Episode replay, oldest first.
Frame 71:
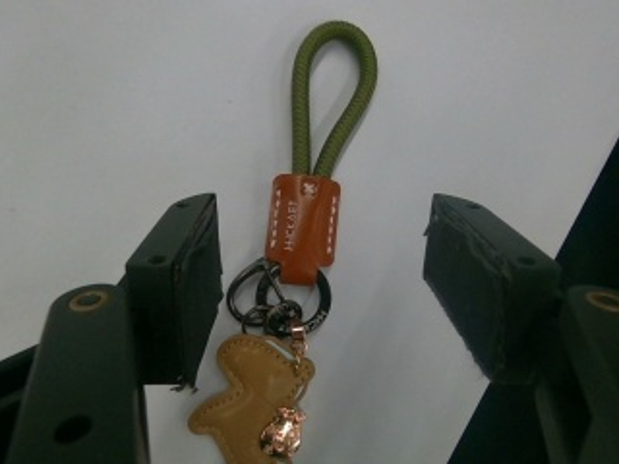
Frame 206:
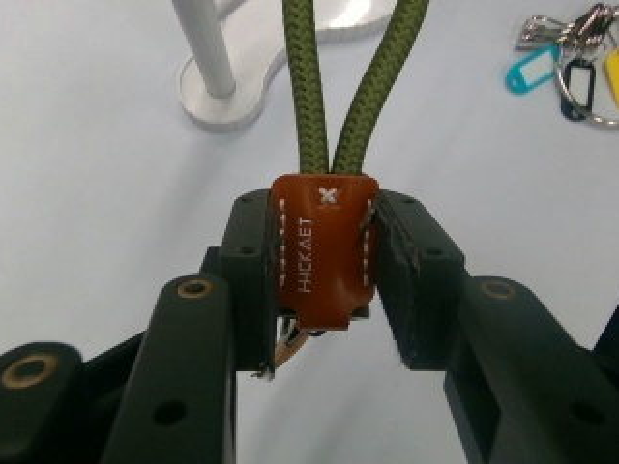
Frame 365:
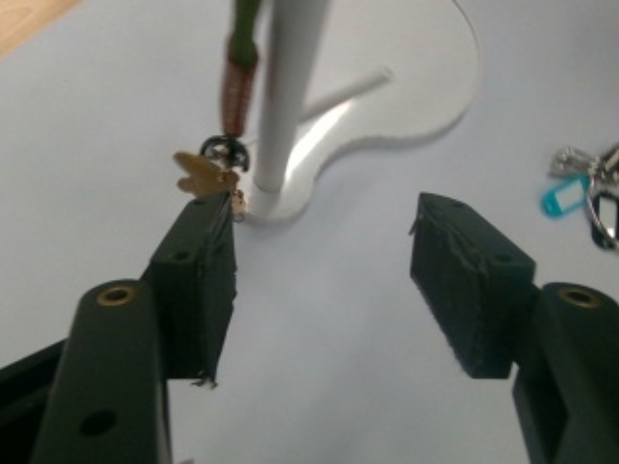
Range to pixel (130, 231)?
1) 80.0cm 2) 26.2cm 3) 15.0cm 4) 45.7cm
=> 2)
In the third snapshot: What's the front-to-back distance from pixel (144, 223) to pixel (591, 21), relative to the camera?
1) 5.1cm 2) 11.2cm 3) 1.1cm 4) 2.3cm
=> 2)
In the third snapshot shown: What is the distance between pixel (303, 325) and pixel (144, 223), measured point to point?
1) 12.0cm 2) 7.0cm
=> 1)
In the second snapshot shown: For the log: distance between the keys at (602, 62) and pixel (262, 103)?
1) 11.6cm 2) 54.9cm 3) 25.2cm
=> 3)
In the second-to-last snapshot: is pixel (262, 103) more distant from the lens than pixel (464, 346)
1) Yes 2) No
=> 1)
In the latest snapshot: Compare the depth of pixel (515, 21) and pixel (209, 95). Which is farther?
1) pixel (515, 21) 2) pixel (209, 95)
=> 1)
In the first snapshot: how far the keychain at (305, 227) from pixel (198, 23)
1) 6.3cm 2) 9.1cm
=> 2)
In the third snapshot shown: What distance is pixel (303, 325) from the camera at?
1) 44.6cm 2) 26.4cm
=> 2)
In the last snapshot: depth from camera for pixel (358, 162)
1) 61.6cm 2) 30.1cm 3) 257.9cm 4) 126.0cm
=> 2)
